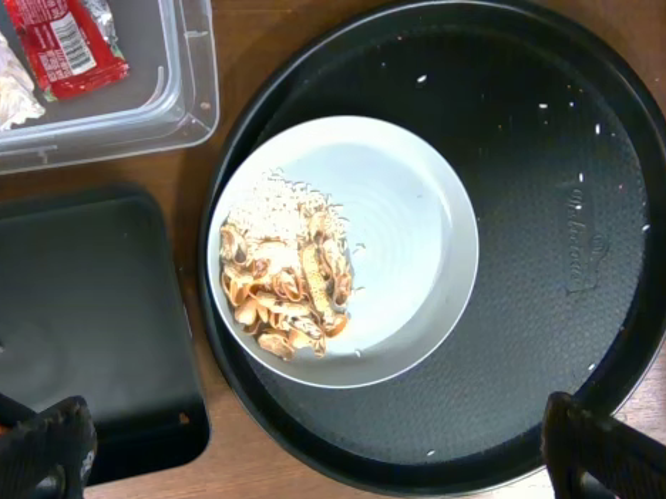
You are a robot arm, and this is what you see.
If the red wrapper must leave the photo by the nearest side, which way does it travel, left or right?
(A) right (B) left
B
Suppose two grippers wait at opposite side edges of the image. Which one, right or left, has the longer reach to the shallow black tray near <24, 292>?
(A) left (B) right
B
